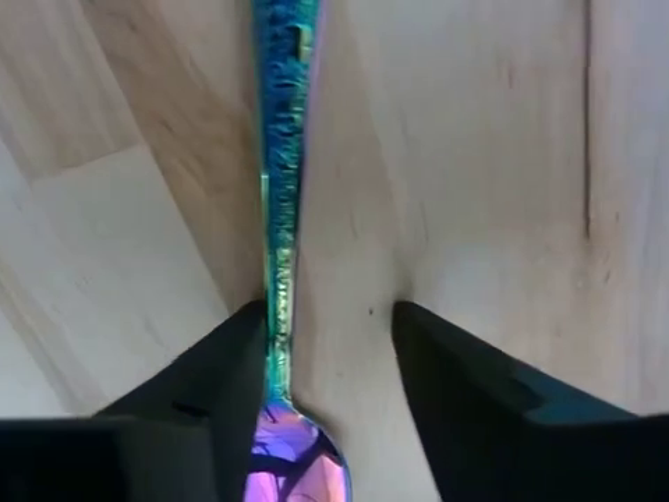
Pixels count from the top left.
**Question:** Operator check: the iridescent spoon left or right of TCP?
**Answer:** left

